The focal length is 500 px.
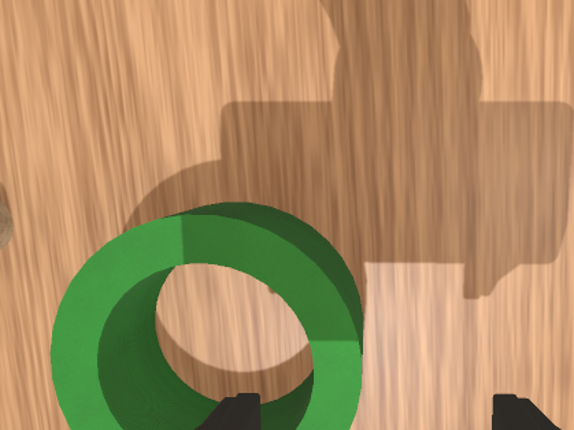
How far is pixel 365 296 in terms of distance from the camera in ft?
0.700

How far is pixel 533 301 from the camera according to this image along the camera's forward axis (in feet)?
0.660

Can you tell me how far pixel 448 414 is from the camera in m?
0.213

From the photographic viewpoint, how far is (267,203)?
216 mm

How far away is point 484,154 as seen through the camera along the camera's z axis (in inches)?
7.81

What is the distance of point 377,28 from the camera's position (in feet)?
0.657
